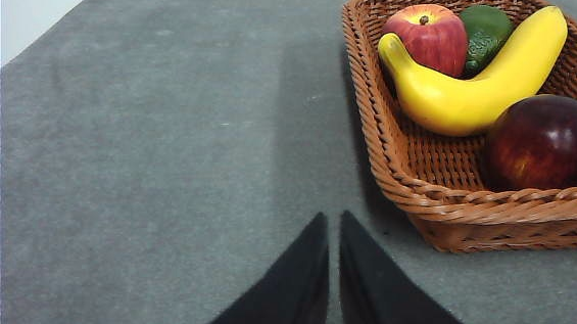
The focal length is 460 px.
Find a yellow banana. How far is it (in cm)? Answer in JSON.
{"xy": [450, 105], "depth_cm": 30.4}
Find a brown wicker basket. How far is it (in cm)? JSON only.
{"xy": [425, 170], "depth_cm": 30.8}
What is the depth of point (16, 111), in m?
0.38
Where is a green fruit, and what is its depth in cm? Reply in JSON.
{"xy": [488, 27], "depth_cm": 38.8}
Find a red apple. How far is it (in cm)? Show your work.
Location: (432, 34)
Endpoints: (388, 18), (467, 49)
Apparent span = √((467 - 388)² + (49 - 18)²) = 85 px
True span ≈ 6.5 cm
Depth = focal length × true span / apparent span = 460 × 6.5 / 85 = 35.2 cm
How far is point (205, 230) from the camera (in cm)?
27.4
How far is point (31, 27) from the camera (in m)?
0.71
